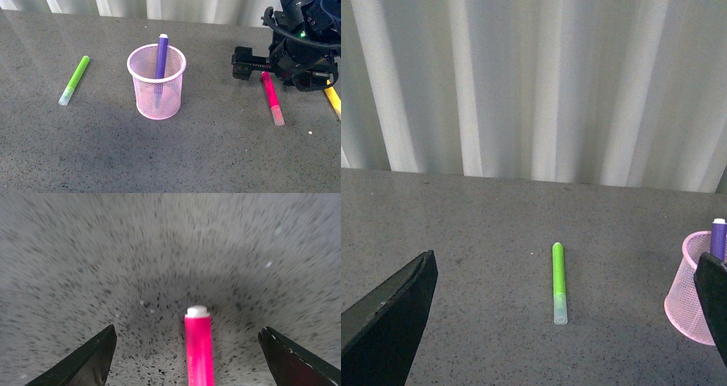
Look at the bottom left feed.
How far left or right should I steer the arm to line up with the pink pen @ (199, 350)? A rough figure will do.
Approximately 7 mm to the right.
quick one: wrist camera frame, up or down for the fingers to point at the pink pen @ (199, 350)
Nudge it down.
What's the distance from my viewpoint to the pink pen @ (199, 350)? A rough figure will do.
107 mm from the camera.
